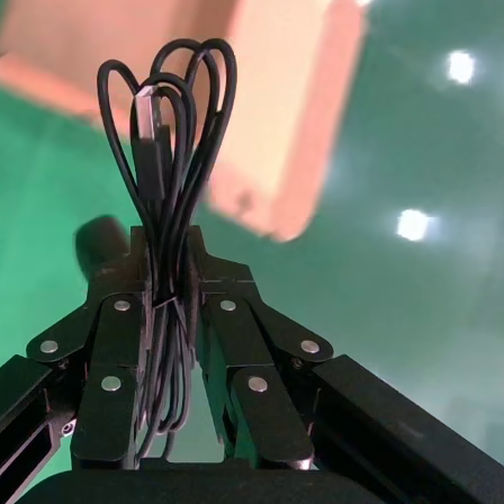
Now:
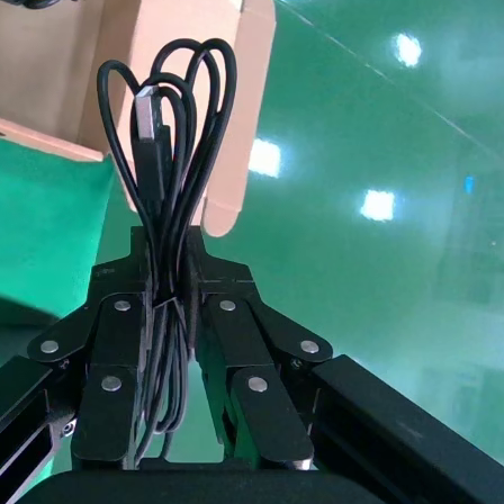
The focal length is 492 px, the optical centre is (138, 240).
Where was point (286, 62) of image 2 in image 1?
[359, 75]
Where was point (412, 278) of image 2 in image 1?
[459, 303]
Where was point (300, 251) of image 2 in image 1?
[355, 265]
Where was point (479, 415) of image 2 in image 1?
out of view
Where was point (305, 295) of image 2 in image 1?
[355, 310]
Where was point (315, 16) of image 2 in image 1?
[390, 31]
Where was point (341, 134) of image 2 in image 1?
[404, 152]
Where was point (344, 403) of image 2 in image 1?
on the gripper
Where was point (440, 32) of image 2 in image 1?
out of view
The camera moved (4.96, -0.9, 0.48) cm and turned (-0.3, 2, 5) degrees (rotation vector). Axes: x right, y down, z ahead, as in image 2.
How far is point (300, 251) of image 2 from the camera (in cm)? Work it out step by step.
In image 1: (355, 265)
Lens distortion: small
With the camera's turn undone = (355, 265) rotated by (0.3, -2, -5) degrees = (336, 244)
Parallax in x = 336 − 300 = 36 px
Pixels from centre = 336 − 138 = 198 px
Depth = (focal length × move right − pixels from centre × move ahead) ÷ parallax = (492 × 4.96 − 198 × 0.48) ÷ 36 = (2440.32 − 95.04) ÷ 36 = 2345.28 ÷ 36 = 65.1 cm
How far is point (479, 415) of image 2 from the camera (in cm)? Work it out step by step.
In image 1: out of view, so can't triangulate
Depth by eye ≈ 100.2 cm
